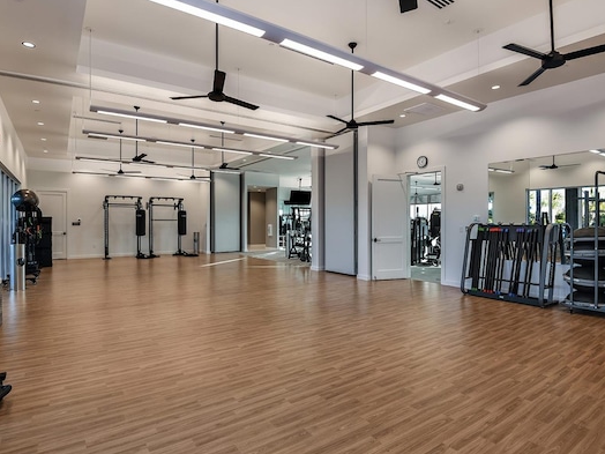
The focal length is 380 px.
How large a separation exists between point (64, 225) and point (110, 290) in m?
7.18

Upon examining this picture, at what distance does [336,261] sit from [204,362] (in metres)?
6.07

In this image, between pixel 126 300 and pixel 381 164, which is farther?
pixel 381 164

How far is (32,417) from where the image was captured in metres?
2.33

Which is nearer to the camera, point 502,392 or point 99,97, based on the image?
point 502,392

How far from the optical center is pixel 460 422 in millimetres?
2359

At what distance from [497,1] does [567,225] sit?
130 inches

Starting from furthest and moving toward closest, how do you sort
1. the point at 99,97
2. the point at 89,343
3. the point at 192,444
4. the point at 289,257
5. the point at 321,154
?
the point at 289,257
the point at 321,154
the point at 99,97
the point at 89,343
the point at 192,444

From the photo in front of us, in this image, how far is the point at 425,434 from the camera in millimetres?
2218

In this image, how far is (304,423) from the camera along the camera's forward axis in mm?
2321

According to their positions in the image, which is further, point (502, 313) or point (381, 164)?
point (381, 164)

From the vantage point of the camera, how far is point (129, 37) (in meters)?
5.48

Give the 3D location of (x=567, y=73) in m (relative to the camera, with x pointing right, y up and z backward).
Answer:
(3.75, 2.18, -5.44)

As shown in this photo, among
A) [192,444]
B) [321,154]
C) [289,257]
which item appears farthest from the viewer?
[289,257]

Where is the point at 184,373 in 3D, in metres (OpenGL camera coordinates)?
(-0.97, -1.20, -3.06)

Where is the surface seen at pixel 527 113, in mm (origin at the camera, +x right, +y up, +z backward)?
(3692, 1863, -6295)

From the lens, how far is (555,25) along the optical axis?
188 inches

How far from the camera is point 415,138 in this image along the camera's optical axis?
8.11 metres

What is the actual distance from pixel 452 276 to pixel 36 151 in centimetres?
1169

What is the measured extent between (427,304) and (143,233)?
1016 centimetres

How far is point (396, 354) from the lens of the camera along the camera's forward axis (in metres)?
3.56

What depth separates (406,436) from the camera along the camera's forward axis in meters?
2.20

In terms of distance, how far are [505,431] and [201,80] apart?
6.44 meters
